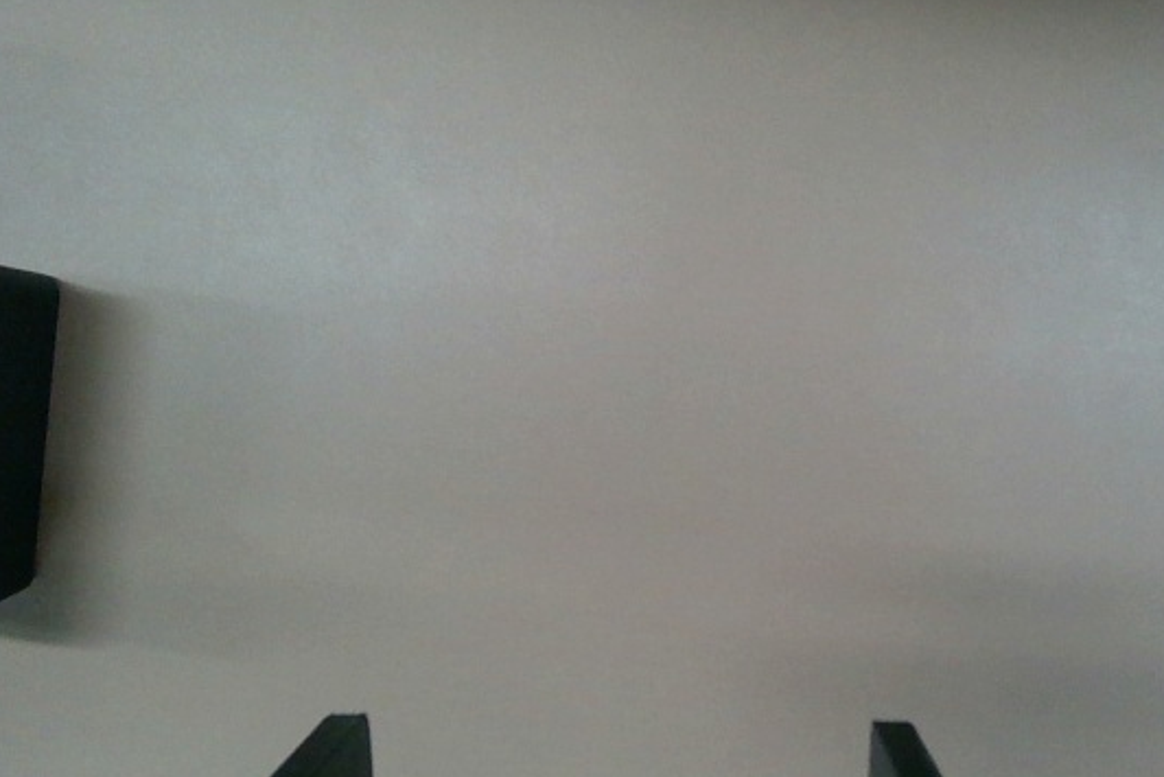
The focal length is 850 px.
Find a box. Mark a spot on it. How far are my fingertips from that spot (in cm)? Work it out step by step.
Where the fingertips would meet: pixel (630, 740), depth ≈ 16.4 cm
Box: pixel (14, 432), depth ≈ 54.5 cm
Ahead = object depth - fingertip depth = 54.5 - 16.4 = 38.1 cm
Right of the fingertips ≈ -42.6 cm
Down from the fingertips ≈ -6.0 cm
Straight-line distance = √(ahead² + right² + down²) = √(38.1² + (-42.6)² + (-6.0)²) = 57.5 cm
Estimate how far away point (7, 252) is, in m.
0.57
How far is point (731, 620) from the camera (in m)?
0.59
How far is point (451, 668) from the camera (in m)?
0.60
